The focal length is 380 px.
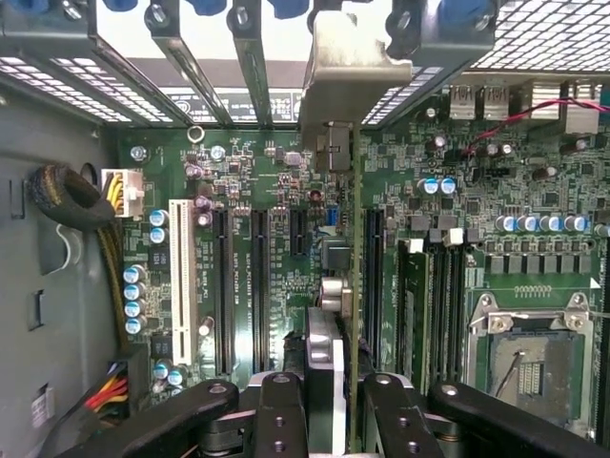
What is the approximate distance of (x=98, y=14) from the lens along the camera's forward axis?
0.091 m

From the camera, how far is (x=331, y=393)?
111 mm

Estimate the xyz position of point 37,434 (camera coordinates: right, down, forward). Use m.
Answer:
(-0.103, 0.078, 0.144)

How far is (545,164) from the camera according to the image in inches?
8.25

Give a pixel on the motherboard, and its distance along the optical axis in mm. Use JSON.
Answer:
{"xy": [535, 180], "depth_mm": 209}

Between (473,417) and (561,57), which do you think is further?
(561,57)

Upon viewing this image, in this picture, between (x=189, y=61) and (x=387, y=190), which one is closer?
(x=189, y=61)

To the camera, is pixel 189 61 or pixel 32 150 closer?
pixel 189 61

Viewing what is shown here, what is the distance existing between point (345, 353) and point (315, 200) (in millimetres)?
99

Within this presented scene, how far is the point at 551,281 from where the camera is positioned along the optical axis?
21.5 centimetres

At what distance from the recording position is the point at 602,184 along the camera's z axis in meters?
0.213

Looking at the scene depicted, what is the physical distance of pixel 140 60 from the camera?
11.1 cm

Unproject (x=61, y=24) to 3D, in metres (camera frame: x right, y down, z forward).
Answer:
(-0.059, -0.051, 0.090)

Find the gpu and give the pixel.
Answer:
[336, 277]

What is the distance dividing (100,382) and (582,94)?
26.6cm

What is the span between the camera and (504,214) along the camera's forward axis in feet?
0.692

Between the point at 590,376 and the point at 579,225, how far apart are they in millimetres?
92

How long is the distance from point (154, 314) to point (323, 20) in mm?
171

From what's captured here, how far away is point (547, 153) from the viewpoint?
0.209 meters
